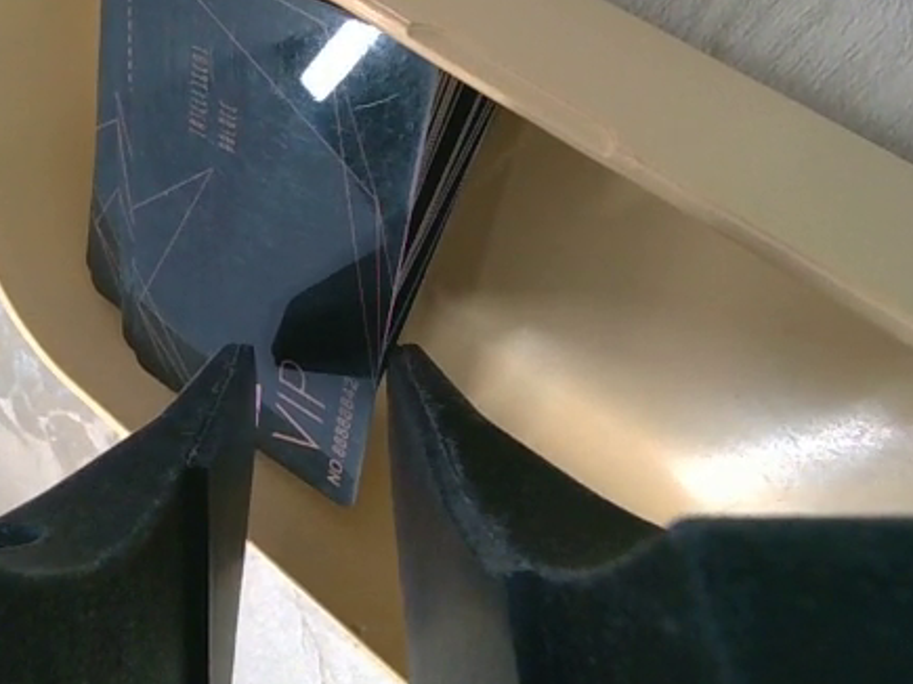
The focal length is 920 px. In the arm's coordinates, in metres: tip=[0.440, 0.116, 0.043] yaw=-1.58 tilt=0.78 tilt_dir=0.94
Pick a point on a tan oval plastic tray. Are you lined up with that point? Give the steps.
Tan oval plastic tray: at (760, 328)
Spot straight below the gripper: (319, 361)
Offset right in the picture ~ 0.058 m
Offset up in the picture ~ 0.015 m
Picture right, in the arm's axes = (cos(yaw), sin(yaw)) = (cos(-1.58), sin(-1.58)) = (-0.009, -1.000)
Picture up, in the arm's axes = (-sin(yaw), cos(yaw)) = (1.000, -0.009)
Move = offset right * picture right + offset up * picture up = 0.058 * (-0.009, -1.000) + 0.015 * (1.000, -0.009) = (0.014, -0.058) m
Target = tip + move = (0.440, 0.116) + (0.014, -0.058) = (0.454, 0.058) m
Distance to move = sqrt(0.014**2 + (-0.058)**2) = 0.060 m
Lined up (within 0.02 m)? 0.060 >= 0.02, so no
